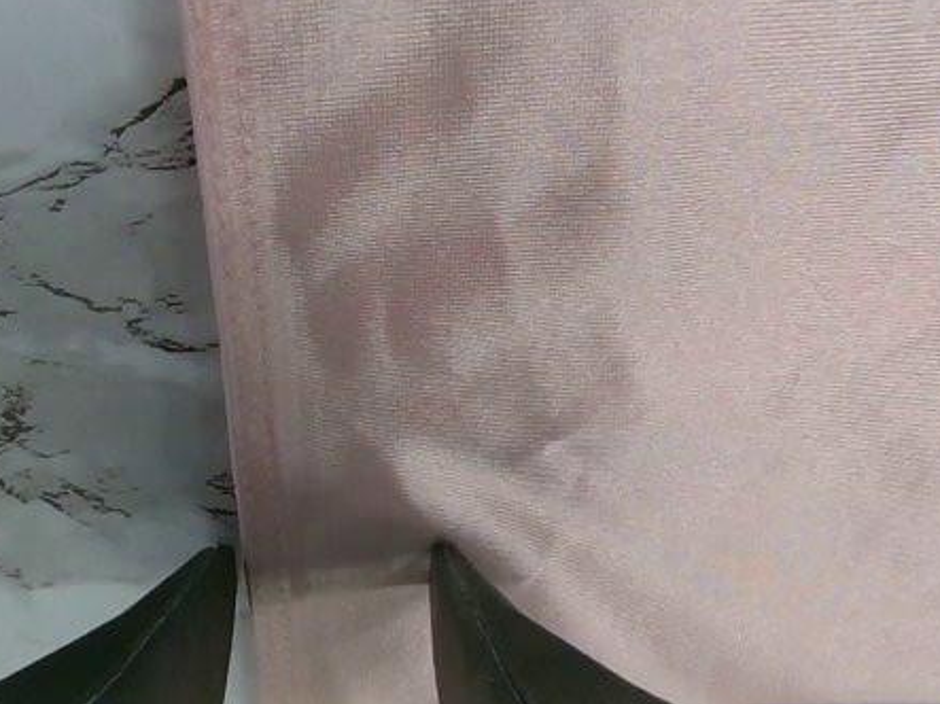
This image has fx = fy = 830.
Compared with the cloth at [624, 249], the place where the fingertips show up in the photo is lower.
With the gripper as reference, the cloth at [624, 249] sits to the right.
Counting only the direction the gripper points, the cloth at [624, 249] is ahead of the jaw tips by 0.8 inches.
